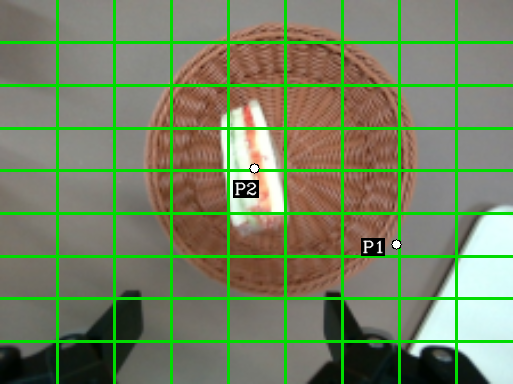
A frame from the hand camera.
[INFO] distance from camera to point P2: 11.3 inches
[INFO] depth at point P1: 15.7 inches
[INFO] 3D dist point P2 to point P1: 9.1 inches
